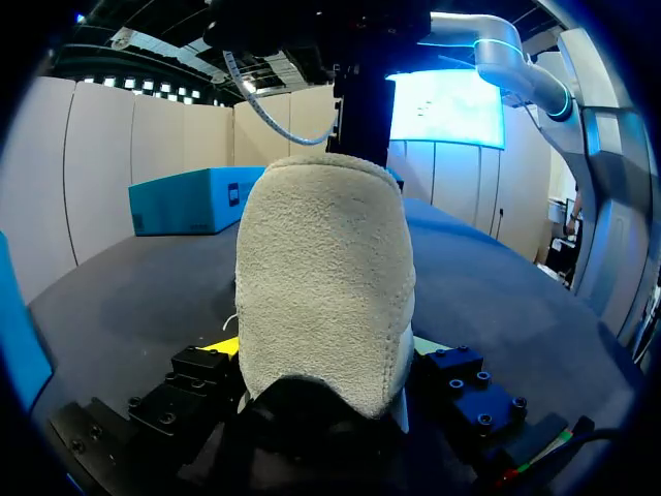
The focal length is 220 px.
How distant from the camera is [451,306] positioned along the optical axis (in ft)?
0.635

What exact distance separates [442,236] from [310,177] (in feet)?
1.429

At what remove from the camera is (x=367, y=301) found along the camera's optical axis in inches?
2.81

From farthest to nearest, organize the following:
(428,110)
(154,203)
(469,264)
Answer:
1. (428,110)
2. (154,203)
3. (469,264)

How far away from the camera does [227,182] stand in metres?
0.452

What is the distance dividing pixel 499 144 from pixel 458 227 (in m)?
1.254

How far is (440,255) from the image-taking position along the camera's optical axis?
321 millimetres

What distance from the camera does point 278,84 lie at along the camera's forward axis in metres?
4.109

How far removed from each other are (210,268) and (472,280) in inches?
14.00

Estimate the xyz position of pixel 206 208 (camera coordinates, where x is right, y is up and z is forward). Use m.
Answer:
(-0.255, 0.093, 0.398)

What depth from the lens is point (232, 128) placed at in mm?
2388

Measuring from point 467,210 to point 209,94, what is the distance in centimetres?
564.7

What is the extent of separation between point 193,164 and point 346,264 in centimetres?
272.2

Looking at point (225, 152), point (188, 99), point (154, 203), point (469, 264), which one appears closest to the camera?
point (469, 264)

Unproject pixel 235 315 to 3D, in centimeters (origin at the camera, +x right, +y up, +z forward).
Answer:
(-8.5, -5.7, 18.2)

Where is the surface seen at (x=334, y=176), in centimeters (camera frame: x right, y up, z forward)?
(0.2, 2.6, 7.1)

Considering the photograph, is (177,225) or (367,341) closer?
(367,341)

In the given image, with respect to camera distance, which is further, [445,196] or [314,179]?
[445,196]

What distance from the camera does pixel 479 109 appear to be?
1.045 meters

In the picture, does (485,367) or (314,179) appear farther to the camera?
(485,367)

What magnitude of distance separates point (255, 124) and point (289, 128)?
493mm

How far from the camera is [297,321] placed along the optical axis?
0.237 ft

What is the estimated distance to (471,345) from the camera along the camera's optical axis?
5.49 inches
